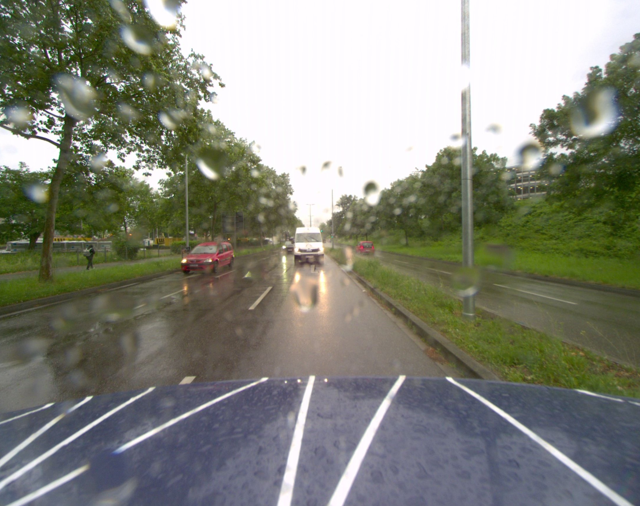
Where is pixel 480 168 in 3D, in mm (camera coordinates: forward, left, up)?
(21295, -12645, 6684)

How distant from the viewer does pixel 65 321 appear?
5970 millimetres

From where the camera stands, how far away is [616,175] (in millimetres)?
9118

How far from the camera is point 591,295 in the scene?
32.0ft

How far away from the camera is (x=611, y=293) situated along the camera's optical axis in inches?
353

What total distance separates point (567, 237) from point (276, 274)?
862 inches

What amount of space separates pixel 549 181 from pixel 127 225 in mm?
53044

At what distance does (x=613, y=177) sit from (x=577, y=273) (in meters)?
3.90

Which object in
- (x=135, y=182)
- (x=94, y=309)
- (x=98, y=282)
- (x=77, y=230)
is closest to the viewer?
(x=94, y=309)

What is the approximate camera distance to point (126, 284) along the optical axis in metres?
10.5

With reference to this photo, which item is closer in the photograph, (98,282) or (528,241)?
(98,282)

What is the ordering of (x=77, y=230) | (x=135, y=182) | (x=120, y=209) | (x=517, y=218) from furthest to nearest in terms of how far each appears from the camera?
(x=135, y=182), (x=517, y=218), (x=77, y=230), (x=120, y=209)

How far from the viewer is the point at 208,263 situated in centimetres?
1336

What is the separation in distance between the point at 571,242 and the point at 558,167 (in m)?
12.7

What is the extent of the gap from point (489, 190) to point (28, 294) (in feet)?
96.7

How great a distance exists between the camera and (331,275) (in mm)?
12366

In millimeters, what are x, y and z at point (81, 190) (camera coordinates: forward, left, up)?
(11039, 10276, 2690)

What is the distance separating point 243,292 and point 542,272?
12813 mm

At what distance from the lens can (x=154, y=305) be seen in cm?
713

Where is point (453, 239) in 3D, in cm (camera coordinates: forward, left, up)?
(3584, -1752, 181)

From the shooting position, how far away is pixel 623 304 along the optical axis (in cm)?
889

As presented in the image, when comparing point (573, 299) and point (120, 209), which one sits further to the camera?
point (120, 209)

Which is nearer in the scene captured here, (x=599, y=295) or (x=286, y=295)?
(x=286, y=295)
